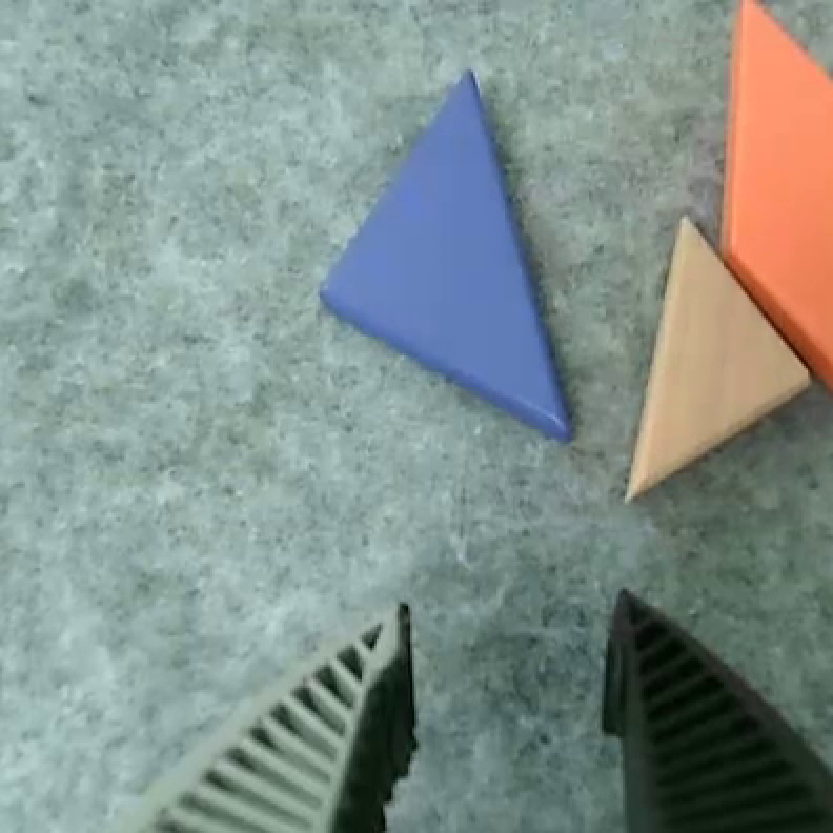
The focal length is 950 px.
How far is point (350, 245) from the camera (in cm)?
15.4
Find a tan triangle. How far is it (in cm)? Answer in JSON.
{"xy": [724, 367], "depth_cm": 15.1}
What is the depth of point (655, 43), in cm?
17.1
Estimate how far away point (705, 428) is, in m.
0.150
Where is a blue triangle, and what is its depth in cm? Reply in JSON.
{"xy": [430, 278], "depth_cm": 15.3}
